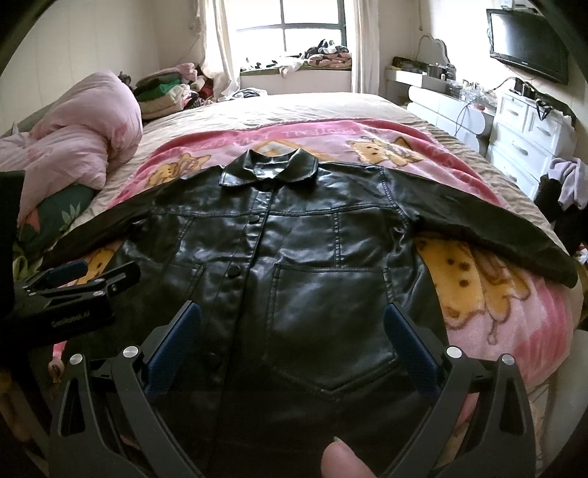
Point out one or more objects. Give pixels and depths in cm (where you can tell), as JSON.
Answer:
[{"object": "chest pocket", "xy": [330, 316], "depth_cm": 21.5}, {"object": "wall TV", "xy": [525, 40]}]

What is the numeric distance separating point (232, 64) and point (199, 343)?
2.866 meters

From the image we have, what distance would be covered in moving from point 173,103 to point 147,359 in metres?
2.180

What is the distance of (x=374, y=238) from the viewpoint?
292 mm

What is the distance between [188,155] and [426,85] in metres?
2.184

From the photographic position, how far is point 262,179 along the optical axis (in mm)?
419

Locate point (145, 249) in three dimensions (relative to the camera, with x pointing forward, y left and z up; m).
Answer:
(0.316, 0.241, -0.012)

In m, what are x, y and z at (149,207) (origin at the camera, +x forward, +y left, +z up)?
(0.379, 0.282, 0.068)

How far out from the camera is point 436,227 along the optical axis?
270 millimetres

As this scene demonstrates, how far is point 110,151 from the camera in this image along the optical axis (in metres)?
0.643

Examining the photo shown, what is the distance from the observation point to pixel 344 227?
1.039 feet

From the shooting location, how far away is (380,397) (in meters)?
0.144

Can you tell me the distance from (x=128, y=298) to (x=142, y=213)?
19.4cm

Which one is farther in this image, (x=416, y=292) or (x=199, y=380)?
(x=416, y=292)

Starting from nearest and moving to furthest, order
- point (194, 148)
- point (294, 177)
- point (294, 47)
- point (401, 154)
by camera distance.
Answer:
point (294, 177)
point (401, 154)
point (194, 148)
point (294, 47)

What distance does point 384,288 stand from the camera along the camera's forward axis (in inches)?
9.12

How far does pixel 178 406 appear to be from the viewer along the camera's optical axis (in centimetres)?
15.0

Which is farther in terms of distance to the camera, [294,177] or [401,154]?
[401,154]
